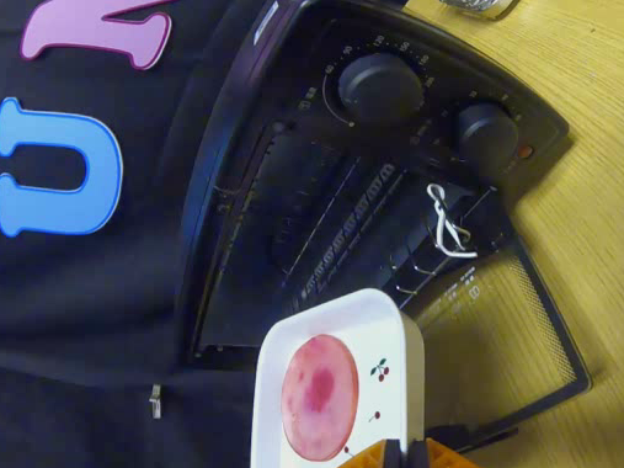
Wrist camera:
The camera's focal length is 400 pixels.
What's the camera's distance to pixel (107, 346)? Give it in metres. Estimated at 0.979 metres.
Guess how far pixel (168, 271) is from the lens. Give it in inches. The depth is 35.6 inches.
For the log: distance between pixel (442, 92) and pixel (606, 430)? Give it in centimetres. ~23.4 centimetres
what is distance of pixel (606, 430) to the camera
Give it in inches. Roughly 6.3 inches.
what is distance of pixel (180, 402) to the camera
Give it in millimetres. Estimated at 989 millimetres.
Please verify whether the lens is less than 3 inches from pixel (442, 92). No.
